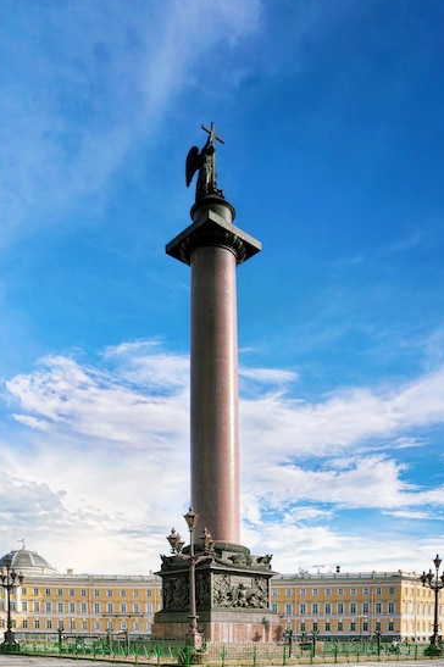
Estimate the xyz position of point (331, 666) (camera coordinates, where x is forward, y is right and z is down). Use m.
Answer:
(32.93, 4.69, 14.29)

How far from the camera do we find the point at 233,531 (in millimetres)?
38663

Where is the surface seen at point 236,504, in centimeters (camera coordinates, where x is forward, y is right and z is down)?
(3917, 72, 875)

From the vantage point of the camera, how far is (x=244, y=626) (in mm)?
36181

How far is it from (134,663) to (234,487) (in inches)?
422

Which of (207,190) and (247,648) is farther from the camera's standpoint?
(207,190)

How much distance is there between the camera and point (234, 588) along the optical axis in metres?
36.8

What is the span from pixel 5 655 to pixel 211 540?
16520 mm

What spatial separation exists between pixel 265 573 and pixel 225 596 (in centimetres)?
364

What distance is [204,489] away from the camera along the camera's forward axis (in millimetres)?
38748

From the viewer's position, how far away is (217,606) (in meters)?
35.6

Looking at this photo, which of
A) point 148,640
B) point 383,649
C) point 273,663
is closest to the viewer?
point 273,663

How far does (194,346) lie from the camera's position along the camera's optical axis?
41.8 metres

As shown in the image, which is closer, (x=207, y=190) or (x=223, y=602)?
(x=223, y=602)

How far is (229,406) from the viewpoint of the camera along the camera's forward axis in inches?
1591

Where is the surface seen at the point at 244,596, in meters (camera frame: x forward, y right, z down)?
(37.25, 1.10, 12.81)

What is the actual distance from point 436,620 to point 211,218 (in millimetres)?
28382

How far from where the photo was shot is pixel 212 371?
40681mm

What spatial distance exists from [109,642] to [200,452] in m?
11.2

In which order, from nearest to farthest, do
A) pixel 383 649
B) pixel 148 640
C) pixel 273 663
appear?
pixel 273 663 < pixel 148 640 < pixel 383 649

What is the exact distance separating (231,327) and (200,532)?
36.3ft

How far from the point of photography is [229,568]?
3663 cm
